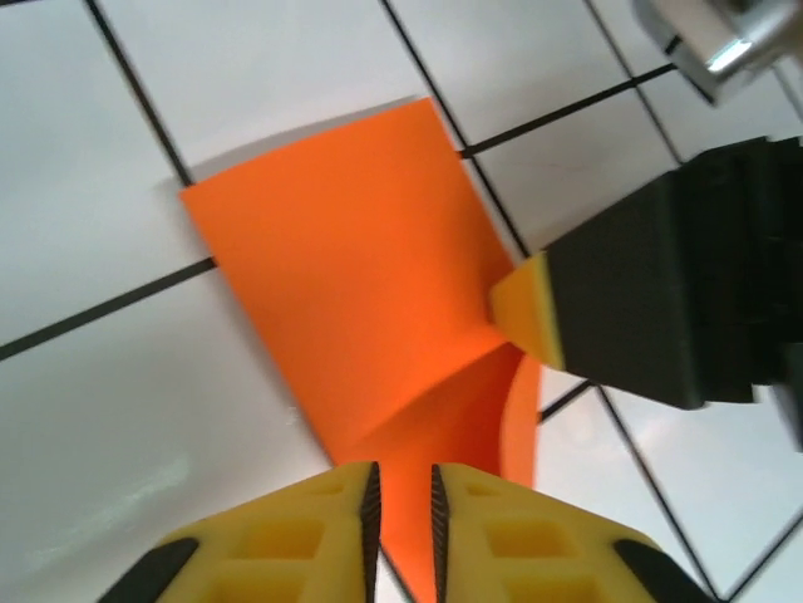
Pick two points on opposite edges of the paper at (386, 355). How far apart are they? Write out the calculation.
True span ≈ 7.5 cm
Opposite edges: (296, 402), (486, 305)
Span in the image = √((486 − 296)² + (402 − 305)²) = 213 px
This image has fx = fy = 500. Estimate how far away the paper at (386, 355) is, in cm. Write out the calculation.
Depth = focal length × true span ÷ span in the image = 500 × 7.5 ÷ 213 = 17.6 cm
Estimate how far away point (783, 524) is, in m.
0.21
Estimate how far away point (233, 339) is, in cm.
15.3
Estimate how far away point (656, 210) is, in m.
0.12
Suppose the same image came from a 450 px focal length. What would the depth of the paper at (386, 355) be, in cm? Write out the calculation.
Depth = focal length × true span ÷ span in the image = 450 × 7.5 ÷ 213 = 15.8 cm
